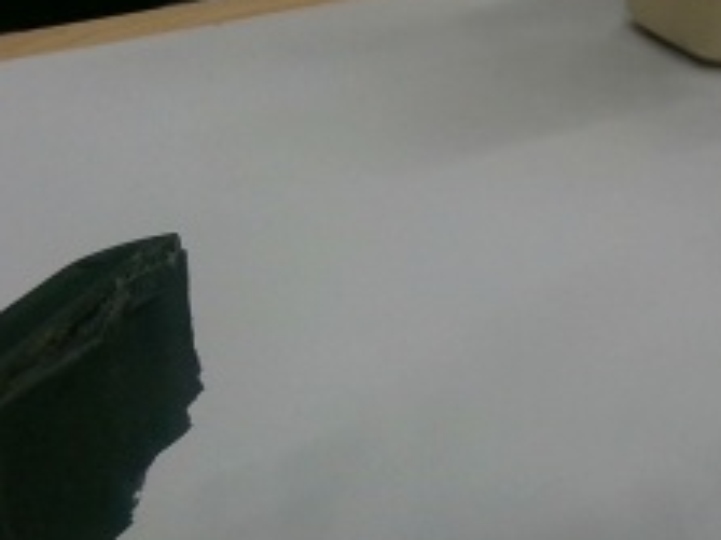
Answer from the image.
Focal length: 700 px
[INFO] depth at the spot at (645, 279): 20.8 cm
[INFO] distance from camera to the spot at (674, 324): 19.3 cm
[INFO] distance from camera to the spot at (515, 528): 15.5 cm
